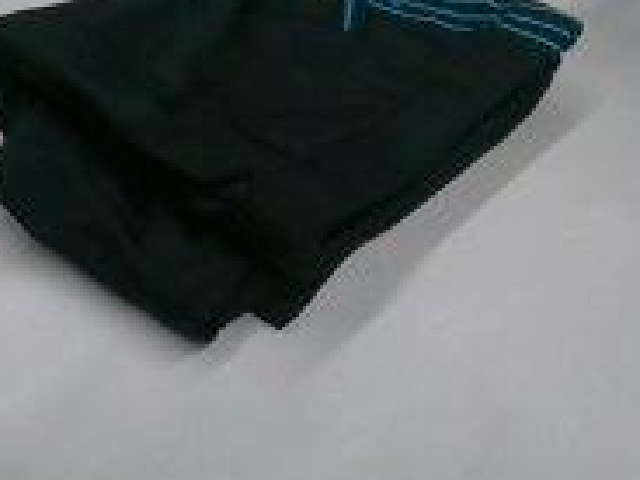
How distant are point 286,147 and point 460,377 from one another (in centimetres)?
8.5

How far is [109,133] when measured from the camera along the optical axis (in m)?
0.232

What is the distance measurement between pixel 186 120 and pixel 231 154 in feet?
0.073

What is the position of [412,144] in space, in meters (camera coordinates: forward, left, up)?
(0.249, -0.029, 0.031)

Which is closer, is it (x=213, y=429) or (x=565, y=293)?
(x=213, y=429)

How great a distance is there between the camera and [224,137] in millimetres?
232

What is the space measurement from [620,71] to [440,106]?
0.129 metres

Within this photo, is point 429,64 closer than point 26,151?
No

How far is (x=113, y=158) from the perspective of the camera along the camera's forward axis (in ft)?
0.763

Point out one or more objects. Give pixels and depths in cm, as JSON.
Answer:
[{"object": "garment", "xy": [255, 123], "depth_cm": 24.4}]

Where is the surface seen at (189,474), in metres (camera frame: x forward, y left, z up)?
(0.184, 0.032, -0.058)

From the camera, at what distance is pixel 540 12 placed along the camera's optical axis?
0.305m

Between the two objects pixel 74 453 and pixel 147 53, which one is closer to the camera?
pixel 74 453

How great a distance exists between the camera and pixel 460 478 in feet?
0.637

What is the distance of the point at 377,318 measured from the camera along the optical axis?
229mm

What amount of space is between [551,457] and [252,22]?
201 mm

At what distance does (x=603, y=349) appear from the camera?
23.1 cm

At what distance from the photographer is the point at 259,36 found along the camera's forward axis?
0.299 metres
